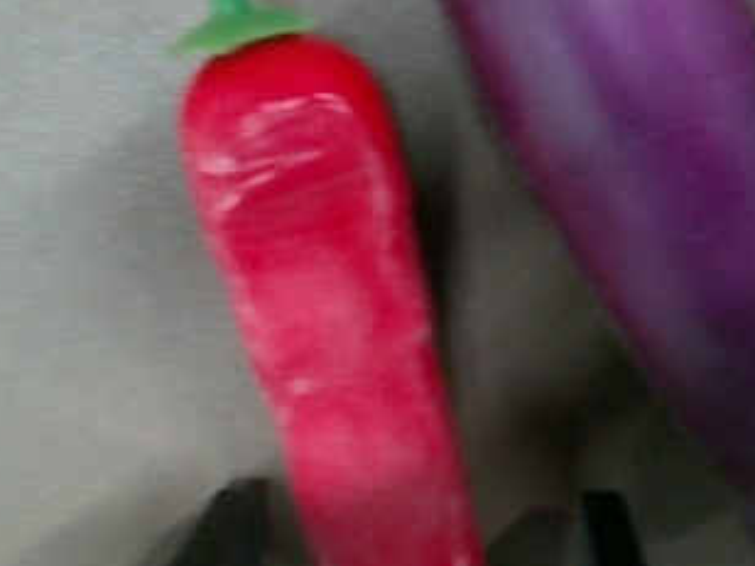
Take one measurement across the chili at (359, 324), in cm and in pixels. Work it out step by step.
Real size ≈ 2.7 cm
Edge pixels: (248, 354), (432, 306)
Apparent size = √((432 - 248)² + (354 - 306)²) = 190 px
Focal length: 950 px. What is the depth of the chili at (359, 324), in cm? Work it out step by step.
Depth = focal length · real size / apparent size = 950 · 2.7 / 190 = 13.5 cm
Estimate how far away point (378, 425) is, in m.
0.14
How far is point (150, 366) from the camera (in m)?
0.15
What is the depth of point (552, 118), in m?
0.13
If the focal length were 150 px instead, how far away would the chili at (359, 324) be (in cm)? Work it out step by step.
Depth = focal length · real size / apparent size = 150 · 2.7 / 190 = 2.1 cm
